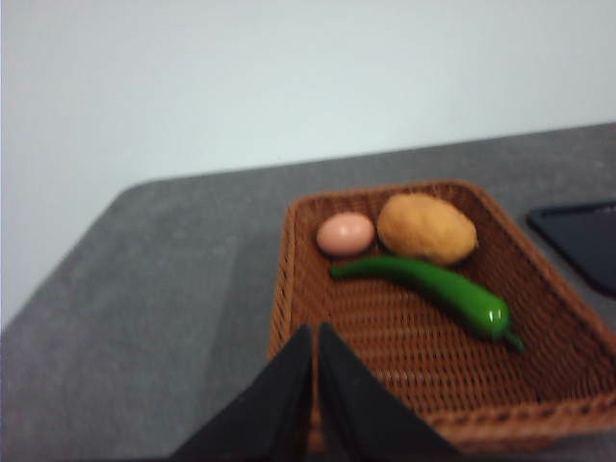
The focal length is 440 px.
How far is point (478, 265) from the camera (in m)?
0.382
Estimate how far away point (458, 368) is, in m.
0.306
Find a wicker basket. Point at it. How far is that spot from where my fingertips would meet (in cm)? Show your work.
Where the fingertips would meet: at (318, 336), depth ≈ 12.3 cm
Wicker basket: at (495, 398), depth ≈ 28.1 cm
Ahead = object depth − fingertip depth = 28.1 − 12.3 = 15.8 cm
Right of the fingertips ≈ 11.4 cm
Down from the fingertips ≈ 7.8 cm
Straight-line distance = √(ahead² + right² + down²) = √(15.8² + 11.4² + 7.8²) = 21.0 cm
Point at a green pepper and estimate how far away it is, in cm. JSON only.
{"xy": [475, 307], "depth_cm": 31.4}
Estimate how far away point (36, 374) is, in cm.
35.3
